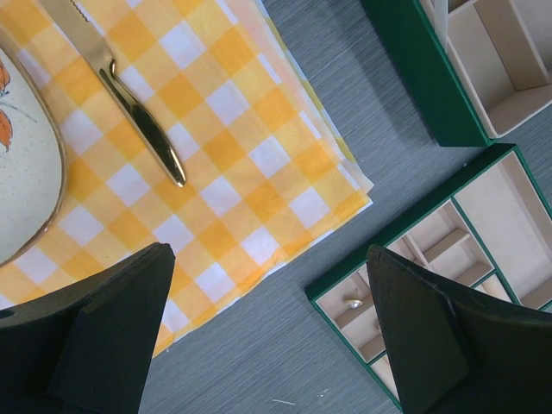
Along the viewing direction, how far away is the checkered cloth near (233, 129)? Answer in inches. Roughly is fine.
Roughly 10 in
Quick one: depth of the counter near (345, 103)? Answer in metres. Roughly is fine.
Roughly 0.27 m
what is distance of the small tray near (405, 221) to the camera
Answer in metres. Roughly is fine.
Roughly 0.29 m
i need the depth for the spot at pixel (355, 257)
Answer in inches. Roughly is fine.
Roughly 12 in
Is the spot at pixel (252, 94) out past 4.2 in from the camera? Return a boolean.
True
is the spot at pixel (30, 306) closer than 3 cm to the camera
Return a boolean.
False
